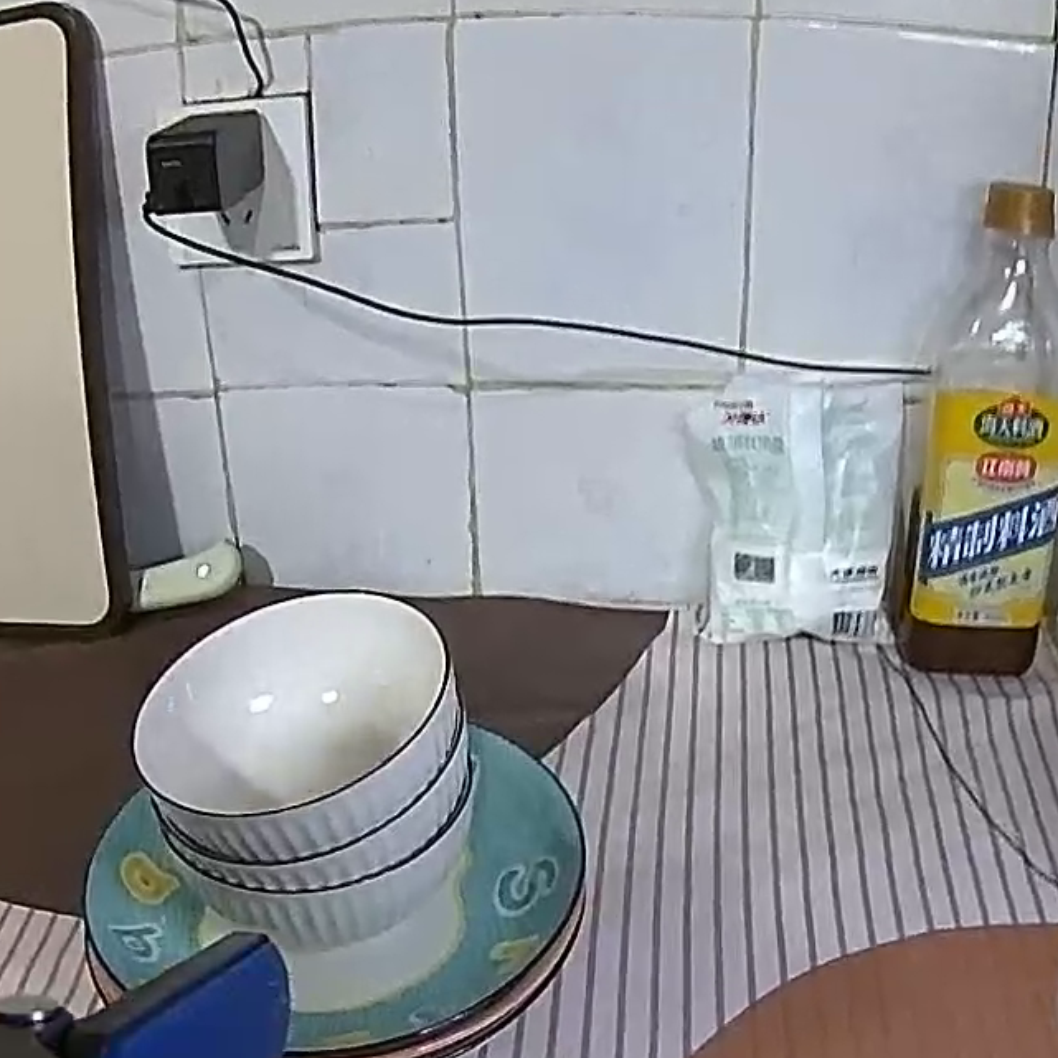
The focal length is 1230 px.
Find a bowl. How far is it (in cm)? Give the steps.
Position in the image: (301, 723)
Edges: (153, 798), (448, 657)
Span in pixels = √((448 - 153)² + (798 - 657)²) = 327 px
Actual span ≈ 11.7 cm
Depth = focal length · actual span / span in pixels = 1230 · 11.7 / 327 = 44.0 cm
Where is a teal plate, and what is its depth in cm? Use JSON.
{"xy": [494, 933], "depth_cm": 46.5}
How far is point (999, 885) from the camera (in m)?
0.528
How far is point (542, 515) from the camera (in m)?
0.709
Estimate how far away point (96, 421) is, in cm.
62.9
